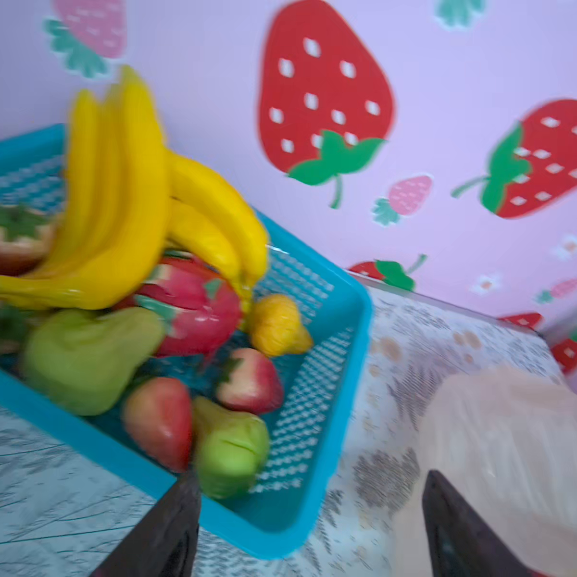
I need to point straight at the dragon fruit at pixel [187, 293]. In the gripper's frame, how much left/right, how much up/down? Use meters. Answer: 0.106 meters to the left / 0.031 meters down
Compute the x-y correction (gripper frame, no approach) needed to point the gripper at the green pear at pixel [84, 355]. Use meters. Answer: 0.153 meters to the left / 0.040 meters down
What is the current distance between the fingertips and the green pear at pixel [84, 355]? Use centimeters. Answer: 19.9 centimeters
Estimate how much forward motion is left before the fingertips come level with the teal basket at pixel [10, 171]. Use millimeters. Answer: 230 millimeters
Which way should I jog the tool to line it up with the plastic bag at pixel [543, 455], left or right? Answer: right
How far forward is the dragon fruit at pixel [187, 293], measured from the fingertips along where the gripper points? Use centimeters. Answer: 19.3 centimeters
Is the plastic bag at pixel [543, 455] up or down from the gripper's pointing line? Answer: down
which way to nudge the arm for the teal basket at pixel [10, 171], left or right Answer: left
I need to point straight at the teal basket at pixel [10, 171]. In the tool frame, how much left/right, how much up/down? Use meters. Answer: 0.250 meters to the left / 0.059 meters up
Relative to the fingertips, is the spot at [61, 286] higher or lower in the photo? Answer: higher
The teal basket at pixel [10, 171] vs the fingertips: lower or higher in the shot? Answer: higher
